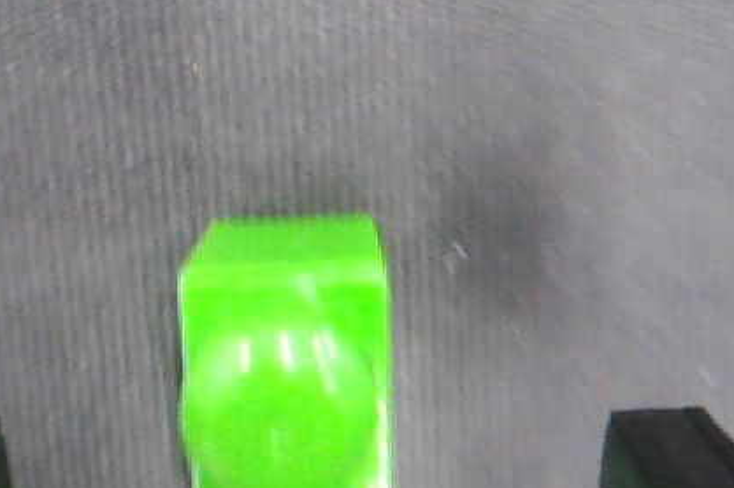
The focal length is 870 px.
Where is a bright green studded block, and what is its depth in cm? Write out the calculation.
Pixel: (287, 453)
Edges: (185, 452), (391, 447)
Size in the image = √((391 − 185)² + (452 − 447)²) = 206 px
Actual size ≈ 2.9 cm
Depth = focal length × actual size ÷ size in the image = 870 × 2.9 ÷ 206 = 12.2 cm
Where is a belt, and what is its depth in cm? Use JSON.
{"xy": [281, 50], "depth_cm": 14.3}
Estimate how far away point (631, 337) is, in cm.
15.0
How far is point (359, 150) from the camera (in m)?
0.147
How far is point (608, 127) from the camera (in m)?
0.142
